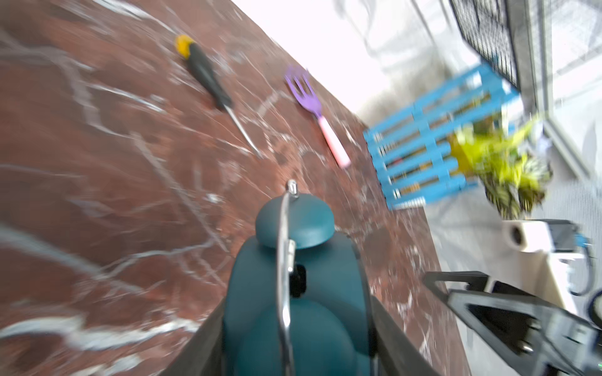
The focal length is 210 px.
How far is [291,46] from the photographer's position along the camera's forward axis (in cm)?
48.6

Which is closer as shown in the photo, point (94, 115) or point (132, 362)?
point (132, 362)

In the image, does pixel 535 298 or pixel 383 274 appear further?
pixel 383 274

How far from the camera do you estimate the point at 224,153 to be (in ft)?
0.858

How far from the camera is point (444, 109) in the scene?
46.3 centimetres

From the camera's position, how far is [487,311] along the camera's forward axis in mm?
221

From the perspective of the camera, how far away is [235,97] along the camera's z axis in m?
0.308

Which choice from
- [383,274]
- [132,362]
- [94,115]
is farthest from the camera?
[383,274]

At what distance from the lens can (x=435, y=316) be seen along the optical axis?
518 millimetres

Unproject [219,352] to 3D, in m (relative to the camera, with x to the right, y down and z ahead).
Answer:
(-0.027, 0.052, 0.071)

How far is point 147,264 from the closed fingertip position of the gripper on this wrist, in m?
0.148

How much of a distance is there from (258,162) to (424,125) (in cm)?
41.3

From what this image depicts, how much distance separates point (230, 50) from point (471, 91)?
472 millimetres

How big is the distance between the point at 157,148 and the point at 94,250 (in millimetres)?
97

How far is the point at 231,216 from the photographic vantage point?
23.9 cm

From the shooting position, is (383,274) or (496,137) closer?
(383,274)

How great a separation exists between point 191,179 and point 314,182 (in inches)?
7.97

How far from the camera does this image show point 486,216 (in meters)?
0.680

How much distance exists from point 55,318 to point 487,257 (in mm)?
906

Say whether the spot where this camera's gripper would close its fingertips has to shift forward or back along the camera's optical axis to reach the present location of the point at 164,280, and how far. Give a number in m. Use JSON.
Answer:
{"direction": "forward", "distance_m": 0.082}

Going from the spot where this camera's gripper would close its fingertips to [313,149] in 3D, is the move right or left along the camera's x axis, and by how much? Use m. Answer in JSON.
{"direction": "right", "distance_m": 0.027}

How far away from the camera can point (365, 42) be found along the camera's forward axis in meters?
0.487

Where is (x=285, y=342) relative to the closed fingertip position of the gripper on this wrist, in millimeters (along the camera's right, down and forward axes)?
(-4, -8, -34)

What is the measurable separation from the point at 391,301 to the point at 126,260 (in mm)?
422

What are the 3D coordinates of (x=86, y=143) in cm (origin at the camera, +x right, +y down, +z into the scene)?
(-17.5, -3.3, 17.3)

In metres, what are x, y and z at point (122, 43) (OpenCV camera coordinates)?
(-0.186, -0.141, 0.221)

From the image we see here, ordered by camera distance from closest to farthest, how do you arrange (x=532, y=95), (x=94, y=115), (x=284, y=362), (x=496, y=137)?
(x=284, y=362)
(x=94, y=115)
(x=496, y=137)
(x=532, y=95)
